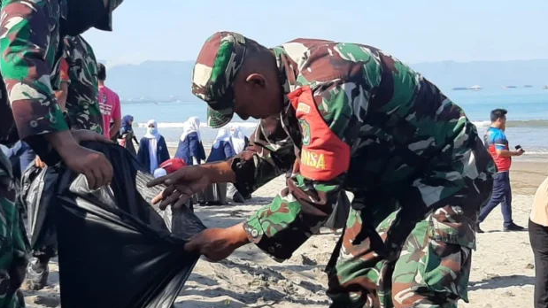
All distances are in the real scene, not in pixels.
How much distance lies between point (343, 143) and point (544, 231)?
457cm

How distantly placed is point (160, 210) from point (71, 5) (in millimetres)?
878

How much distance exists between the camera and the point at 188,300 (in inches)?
217

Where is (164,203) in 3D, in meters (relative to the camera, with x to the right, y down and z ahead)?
(-0.44, 0.20, 3.08)

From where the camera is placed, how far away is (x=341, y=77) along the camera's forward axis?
2.68 metres

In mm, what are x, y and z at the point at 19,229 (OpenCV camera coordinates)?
(-975, 290, 2899)

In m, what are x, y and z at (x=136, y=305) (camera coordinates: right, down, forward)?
(-0.51, 0.56, 2.84)

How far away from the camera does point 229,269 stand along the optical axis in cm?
683

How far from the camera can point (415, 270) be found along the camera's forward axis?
2917mm

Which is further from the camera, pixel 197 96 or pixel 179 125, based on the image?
pixel 179 125

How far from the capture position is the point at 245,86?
9.06 feet

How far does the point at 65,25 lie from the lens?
9.68 feet

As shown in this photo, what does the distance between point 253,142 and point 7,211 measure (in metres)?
1.10

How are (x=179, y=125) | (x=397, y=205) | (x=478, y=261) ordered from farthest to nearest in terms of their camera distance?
(x=179, y=125), (x=478, y=261), (x=397, y=205)

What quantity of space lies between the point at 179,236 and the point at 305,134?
73cm

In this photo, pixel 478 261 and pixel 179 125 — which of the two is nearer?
pixel 478 261

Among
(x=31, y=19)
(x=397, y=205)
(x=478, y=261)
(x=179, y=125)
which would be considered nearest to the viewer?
(x=31, y=19)

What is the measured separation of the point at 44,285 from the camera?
5387 mm

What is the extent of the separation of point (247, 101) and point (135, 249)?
2.27ft

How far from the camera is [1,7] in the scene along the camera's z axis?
274cm

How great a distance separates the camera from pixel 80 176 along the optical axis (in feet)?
9.84

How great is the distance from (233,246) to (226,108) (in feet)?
1.64

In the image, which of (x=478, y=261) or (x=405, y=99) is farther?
(x=478, y=261)
